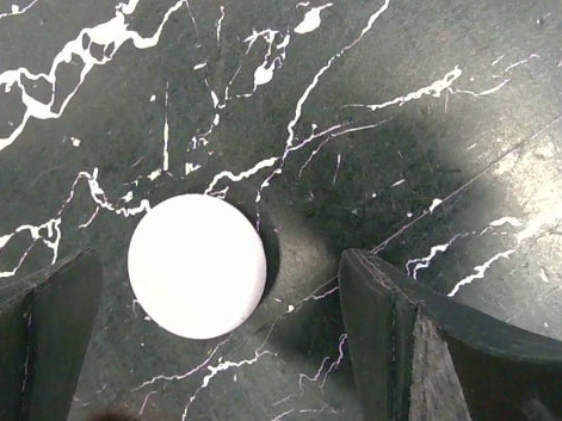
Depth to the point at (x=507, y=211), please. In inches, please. 6
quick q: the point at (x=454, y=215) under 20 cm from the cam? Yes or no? yes
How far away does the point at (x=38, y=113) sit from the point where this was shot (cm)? 18
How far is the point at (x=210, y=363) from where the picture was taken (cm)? 18
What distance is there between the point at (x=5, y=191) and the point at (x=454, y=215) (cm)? 18
